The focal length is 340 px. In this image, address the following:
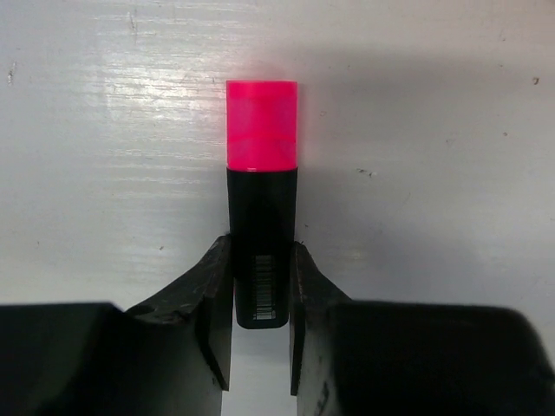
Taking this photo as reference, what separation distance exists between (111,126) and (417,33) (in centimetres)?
12.3

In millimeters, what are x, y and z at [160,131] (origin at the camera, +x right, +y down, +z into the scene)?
(-46, -32, 134)

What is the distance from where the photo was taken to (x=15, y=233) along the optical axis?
14.3 centimetres

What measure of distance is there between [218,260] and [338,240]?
0.060 metres

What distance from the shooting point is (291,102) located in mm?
123

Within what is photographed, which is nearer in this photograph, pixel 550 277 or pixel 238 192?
pixel 238 192

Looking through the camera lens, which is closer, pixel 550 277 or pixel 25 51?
pixel 25 51

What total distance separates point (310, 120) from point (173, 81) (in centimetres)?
5.5

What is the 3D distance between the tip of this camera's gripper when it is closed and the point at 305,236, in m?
0.019

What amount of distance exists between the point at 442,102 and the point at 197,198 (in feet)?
0.352

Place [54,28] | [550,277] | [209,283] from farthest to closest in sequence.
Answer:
[550,277], [54,28], [209,283]

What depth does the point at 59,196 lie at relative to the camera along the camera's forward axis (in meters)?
0.140

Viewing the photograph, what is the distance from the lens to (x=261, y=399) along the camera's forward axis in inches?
6.91

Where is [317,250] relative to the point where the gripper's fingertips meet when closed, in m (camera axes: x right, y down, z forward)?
(0.024, 0.001, 0.003)

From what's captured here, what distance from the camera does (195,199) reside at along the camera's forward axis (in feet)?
0.469

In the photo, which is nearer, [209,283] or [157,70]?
[209,283]

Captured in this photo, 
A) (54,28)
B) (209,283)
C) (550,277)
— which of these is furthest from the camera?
(550,277)

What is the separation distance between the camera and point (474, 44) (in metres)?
0.130

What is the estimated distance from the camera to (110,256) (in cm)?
14.8

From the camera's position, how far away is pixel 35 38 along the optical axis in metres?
0.123

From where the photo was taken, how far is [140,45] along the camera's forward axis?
0.125 metres

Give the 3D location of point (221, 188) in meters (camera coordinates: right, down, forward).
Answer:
(-0.023, -0.010, 0.142)

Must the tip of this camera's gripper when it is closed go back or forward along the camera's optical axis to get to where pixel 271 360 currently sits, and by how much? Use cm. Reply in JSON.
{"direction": "forward", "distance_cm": 1.9}

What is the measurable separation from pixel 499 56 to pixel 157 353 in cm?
15.6

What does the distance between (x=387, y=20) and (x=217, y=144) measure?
0.262 ft

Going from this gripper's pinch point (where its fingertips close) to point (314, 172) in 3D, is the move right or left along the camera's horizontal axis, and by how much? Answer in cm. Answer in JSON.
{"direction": "right", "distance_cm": 2.1}

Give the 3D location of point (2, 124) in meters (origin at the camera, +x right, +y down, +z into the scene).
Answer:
(-0.107, -0.034, 0.130)
